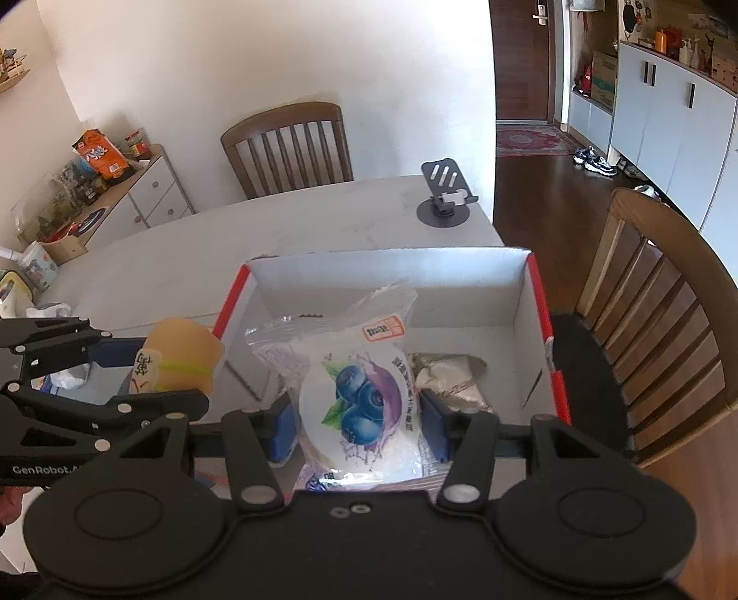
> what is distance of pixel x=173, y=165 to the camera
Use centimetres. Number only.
118
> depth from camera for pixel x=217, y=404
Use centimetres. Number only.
28
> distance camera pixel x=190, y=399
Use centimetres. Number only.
16
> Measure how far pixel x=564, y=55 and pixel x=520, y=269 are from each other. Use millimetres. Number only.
2863
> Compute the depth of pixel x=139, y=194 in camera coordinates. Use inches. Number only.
39
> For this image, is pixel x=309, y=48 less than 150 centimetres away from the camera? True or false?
true
